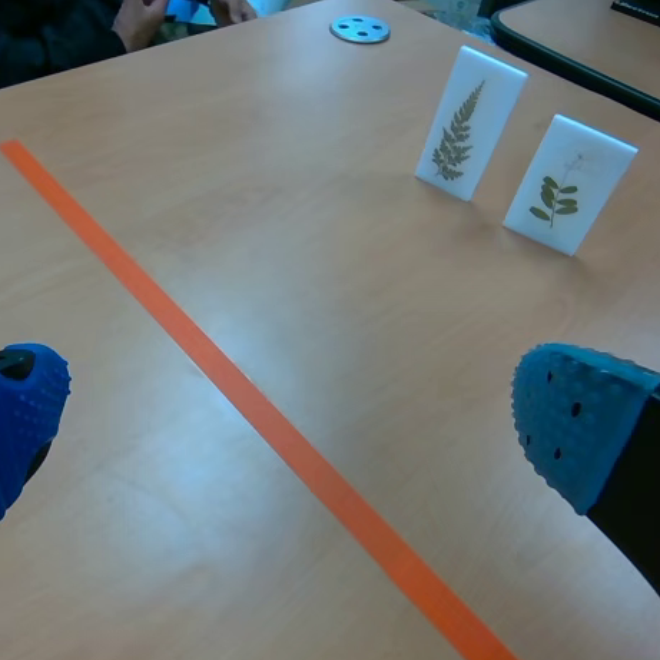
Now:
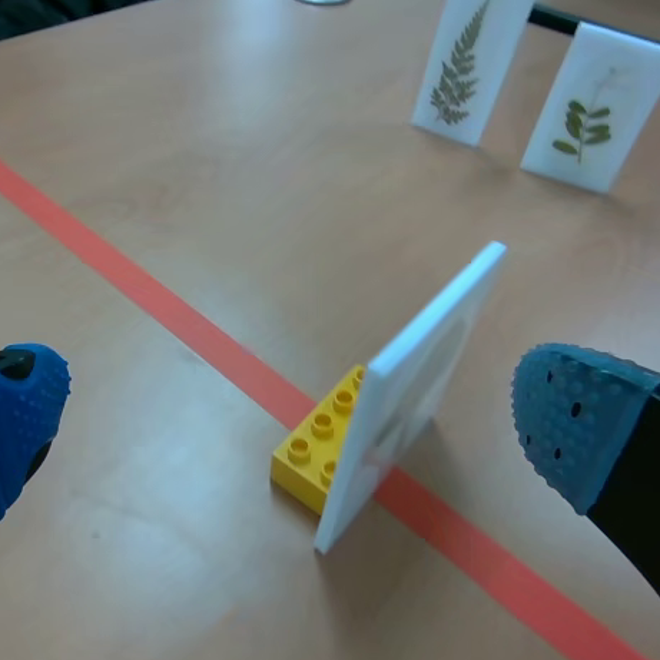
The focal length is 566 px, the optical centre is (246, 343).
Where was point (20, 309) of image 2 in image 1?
[70, 320]
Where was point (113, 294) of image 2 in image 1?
[142, 313]
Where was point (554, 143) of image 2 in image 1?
[531, 209]
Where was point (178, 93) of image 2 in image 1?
[216, 132]
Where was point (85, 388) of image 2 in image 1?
[113, 388]
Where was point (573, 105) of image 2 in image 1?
[547, 180]
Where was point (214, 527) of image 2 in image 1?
[195, 502]
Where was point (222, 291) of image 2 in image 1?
[228, 318]
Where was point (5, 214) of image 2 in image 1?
[64, 236]
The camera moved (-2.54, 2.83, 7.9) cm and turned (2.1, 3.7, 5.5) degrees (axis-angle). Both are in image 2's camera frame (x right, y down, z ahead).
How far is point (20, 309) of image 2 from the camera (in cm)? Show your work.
Same point in image 1: (70, 320)
Lens distortion: small
Without the rotation = (70, 320) rotated by (-2.1, -3.7, -5.5) degrees = (29, 360)
Shift in y = 360 − 309 = 51 px
Pixels from centre = 360 − 343 = 17 px
Depth = (focal length × move down − pixels from centre × move ahead) / shift = (566 × 2.83 − 17 × 7.9) / 51 = (1601.78 − 134.3) / 51 = 1467.48 / 51 = 28.8 cm
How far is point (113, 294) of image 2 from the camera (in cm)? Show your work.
Same point in image 1: (142, 313)
Lens distortion: small
Without the rotation = (142, 313) rotated by (-2.1, -3.7, -5.5) degrees = (102, 345)
Shift in y = 345 − 294 = 51 px
Pixels from centre = 345 − 343 = 2 px
Depth = (focal length × move down − pixels from centre × move ahead) / shift = (566 × 2.83 − 2 × 7.9) / 51 = (1601.78 − 15.8) / 51 = 1585.98 / 51 = 31.1 cm
